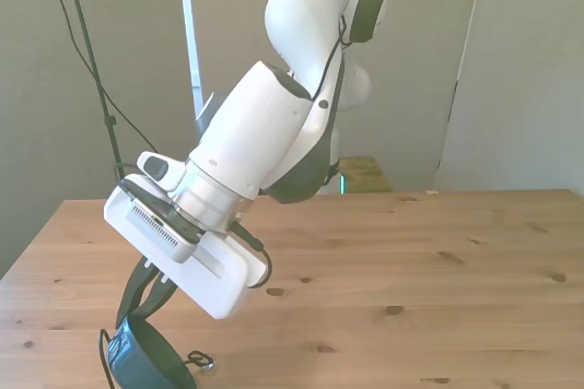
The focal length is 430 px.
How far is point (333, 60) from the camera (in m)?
0.593
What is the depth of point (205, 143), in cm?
44.0
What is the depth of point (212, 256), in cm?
45.4
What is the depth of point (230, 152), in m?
0.423
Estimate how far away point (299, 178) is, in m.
0.523
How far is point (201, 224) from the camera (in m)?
0.453
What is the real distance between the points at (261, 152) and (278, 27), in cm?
27.8
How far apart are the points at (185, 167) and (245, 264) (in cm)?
11.9
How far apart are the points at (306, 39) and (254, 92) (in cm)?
23.1
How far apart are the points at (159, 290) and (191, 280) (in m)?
0.049
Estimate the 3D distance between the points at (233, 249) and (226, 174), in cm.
7.8
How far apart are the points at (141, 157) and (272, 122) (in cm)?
15.6
